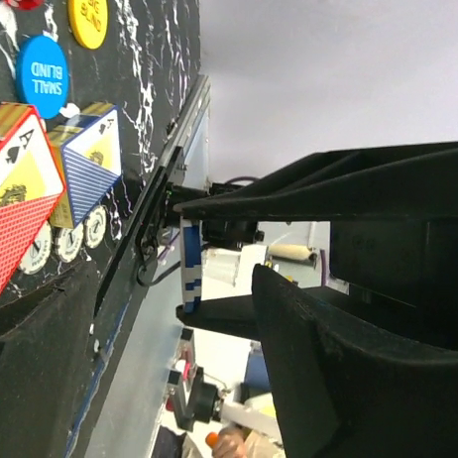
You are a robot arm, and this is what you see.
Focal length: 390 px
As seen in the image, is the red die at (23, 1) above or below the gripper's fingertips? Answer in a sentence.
In the image, the red die at (23, 1) is above the gripper's fingertips.

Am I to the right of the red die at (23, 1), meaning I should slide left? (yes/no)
Yes.

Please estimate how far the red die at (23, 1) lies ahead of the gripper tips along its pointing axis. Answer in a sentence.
Looking down the gripper's axis, the fingertips are behind the red die at (23, 1) by 5.5in.

